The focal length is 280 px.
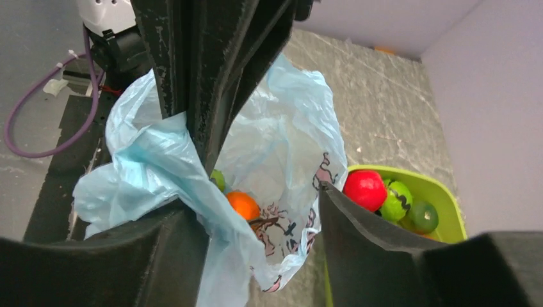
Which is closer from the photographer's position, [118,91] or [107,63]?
[107,63]

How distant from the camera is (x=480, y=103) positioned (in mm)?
654

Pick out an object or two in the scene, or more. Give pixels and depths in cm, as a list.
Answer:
- orange fruit (243, 204): 39.6 cm
- red apple (365, 190): 46.7 cm

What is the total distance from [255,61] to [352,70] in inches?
25.95

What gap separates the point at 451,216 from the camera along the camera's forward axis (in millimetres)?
543

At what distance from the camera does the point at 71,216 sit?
0.405m

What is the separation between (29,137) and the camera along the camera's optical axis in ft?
1.408

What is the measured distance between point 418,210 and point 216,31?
22.41 inches

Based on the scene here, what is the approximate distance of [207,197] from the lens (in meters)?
0.099

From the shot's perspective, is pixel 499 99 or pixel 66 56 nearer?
pixel 66 56

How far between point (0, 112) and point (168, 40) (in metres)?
0.534

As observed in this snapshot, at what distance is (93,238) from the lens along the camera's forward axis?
0.073 metres

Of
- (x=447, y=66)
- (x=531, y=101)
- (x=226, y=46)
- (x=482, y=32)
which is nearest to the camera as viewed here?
(x=226, y=46)

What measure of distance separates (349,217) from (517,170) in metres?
0.657

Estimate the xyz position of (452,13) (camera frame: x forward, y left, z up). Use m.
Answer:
(0.722, -0.462, 0.364)

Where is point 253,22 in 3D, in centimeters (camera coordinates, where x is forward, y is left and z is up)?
(9.9, 0.8, 4.6)

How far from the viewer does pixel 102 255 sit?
0.173 ft

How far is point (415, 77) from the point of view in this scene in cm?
79.1
